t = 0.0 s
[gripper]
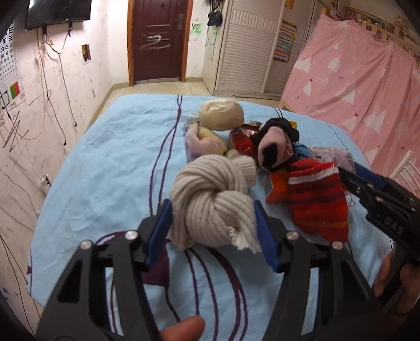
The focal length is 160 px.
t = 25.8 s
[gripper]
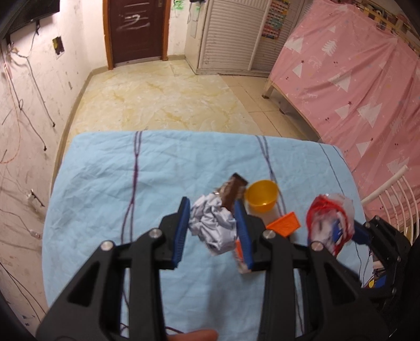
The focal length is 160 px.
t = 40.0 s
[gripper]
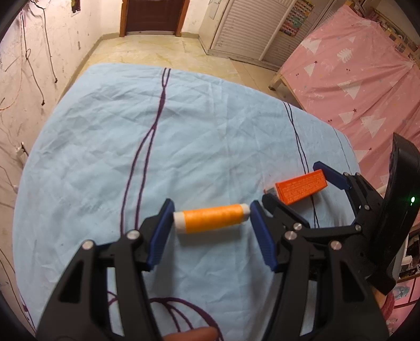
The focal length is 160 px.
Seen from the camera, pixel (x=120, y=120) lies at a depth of 0.15 meters.
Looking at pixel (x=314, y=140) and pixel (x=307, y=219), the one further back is pixel (x=314, y=140).
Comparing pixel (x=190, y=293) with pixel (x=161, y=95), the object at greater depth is pixel (x=161, y=95).
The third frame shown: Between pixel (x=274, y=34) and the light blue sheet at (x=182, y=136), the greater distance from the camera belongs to pixel (x=274, y=34).
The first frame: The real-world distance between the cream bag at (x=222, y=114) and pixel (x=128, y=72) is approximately 2.57 meters.
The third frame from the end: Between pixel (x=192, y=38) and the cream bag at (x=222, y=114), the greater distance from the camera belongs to pixel (x=192, y=38).
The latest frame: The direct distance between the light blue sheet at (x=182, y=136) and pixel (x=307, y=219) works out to 0.17 meters.
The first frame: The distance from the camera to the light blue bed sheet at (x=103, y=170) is 0.16 meters.
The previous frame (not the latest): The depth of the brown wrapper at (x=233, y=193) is 0.20 meters.
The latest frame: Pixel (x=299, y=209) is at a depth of 0.17 meters.
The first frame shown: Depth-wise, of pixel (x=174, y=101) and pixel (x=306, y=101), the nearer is pixel (x=174, y=101).
